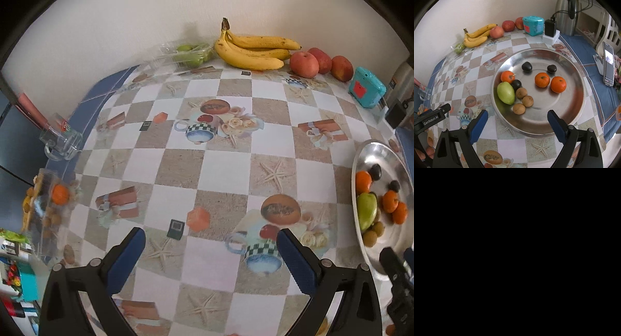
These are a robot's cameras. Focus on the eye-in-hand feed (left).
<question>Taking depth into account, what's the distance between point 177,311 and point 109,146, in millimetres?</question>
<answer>That's roughly 314 millimetres.</answer>
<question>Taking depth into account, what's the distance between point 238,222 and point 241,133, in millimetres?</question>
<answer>That's roughly 132 millimetres.</answer>
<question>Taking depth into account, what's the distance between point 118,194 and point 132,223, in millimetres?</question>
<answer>That's roughly 59 millimetres.</answer>
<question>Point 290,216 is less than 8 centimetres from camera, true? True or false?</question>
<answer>false</answer>
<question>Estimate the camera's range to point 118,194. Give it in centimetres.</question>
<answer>I'd say 22.7 centimetres.</answer>
